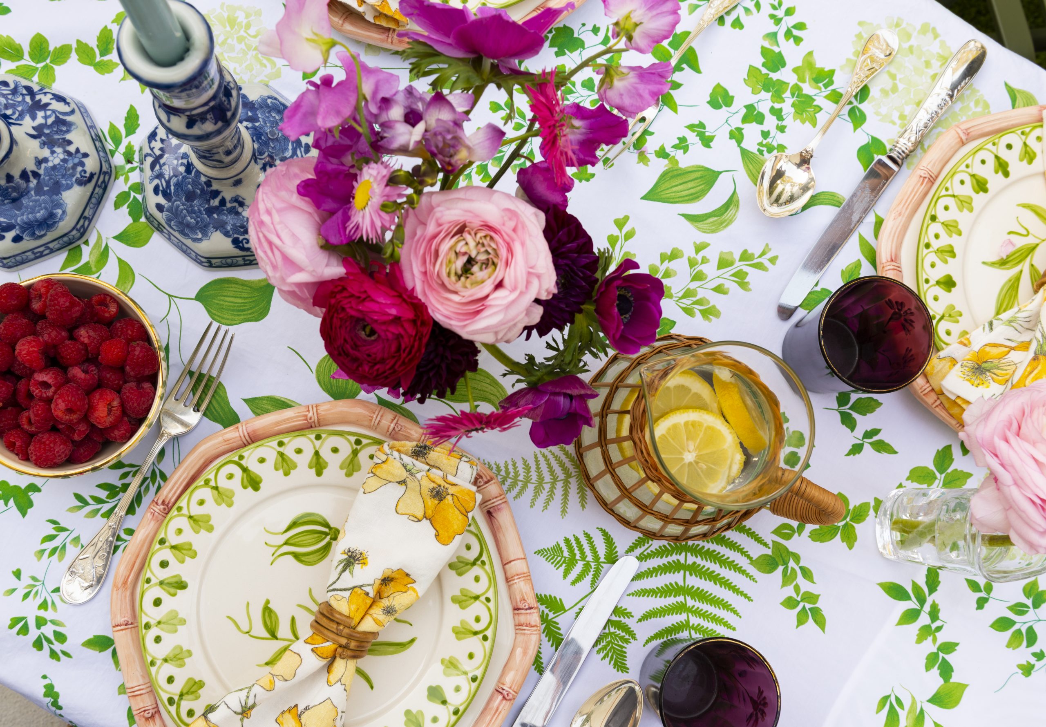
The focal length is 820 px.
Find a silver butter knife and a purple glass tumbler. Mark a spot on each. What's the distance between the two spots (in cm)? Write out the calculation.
Silver butter knife: pixel (882, 175), depth ≈ 54.6 cm
Purple glass tumbler: pixel (862, 338), depth ≈ 51.4 cm
Offset across the image ≈ 11.3 cm
Depth offset = 54.6 - 51.4 = 3.2 cm
Total distance = √(offset across the image² + depth offset²) = √(11.3² + 3.2²) = 11.7 cm
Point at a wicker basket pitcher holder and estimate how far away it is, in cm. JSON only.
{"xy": [643, 476], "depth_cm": 46.7}
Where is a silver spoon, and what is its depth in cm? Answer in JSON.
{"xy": [795, 168], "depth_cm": 54.6}
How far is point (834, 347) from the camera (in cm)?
50.8
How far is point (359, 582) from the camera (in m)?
0.443
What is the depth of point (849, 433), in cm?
54.3
